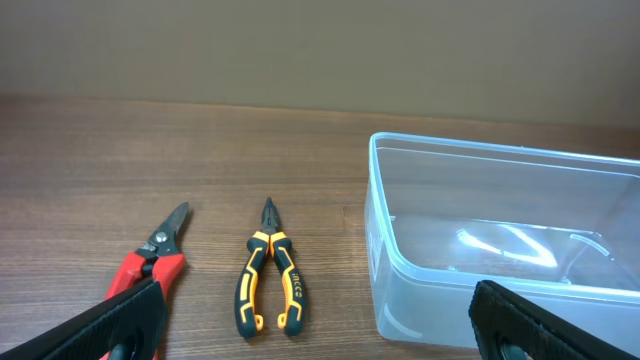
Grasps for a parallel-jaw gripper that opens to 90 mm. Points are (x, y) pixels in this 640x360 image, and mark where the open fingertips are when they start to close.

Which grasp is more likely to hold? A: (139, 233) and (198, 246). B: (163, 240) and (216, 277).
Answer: A

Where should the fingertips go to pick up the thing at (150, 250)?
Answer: [[143, 239], [193, 247]]

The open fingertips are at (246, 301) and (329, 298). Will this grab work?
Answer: No

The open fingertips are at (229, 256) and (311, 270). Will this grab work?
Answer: Yes

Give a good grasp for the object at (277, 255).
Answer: [[235, 257], [302, 253]]

